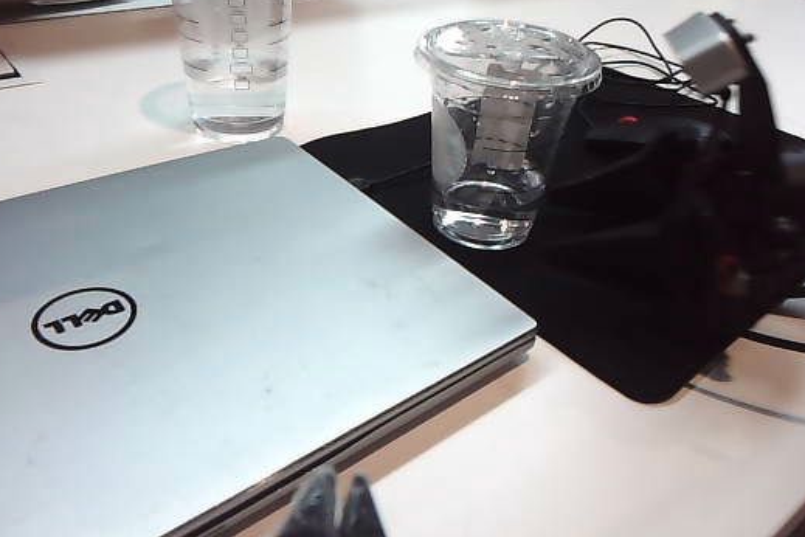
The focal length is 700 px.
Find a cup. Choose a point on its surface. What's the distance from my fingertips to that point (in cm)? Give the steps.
Where the fingertips would meet: at (341, 500), depth ≈ 9.5 cm
Cup: at (509, 79), depth ≈ 33.2 cm
Forward = object depth − fingertip depth = 33.2 − 9.5 = 23.7 cm
Right of the fingertips ≈ 5.6 cm
Down from the fingertips ≈ -10.3 cm
Total distance = √(forward² + right² + down²) = √(23.7² + 5.6² + (-10.3)²) = 26.4 cm
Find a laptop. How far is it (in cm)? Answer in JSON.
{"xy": [143, 346], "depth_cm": 28.6}
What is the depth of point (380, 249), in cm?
36.0
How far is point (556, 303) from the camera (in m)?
0.363
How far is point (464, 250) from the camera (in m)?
0.395
